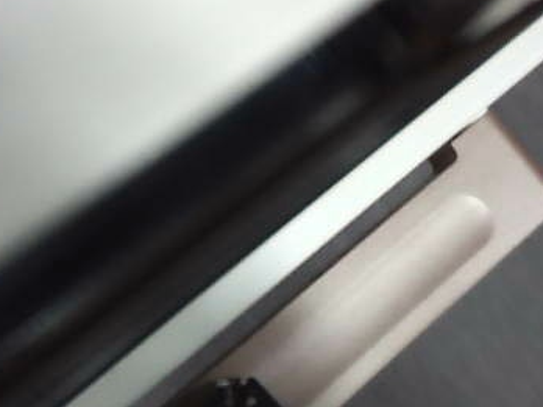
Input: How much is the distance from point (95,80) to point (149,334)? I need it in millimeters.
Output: approx 46 millimetres
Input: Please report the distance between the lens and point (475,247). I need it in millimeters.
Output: The camera is 171 millimetres from point (475,247).
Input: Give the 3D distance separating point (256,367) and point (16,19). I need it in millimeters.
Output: Straight line: 87 millimetres.
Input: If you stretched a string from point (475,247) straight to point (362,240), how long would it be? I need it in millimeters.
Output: It comes to 29 millimetres.
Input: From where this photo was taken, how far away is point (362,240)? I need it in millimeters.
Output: Approximately 162 millimetres.
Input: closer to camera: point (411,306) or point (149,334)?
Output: Point (149,334), it seems.
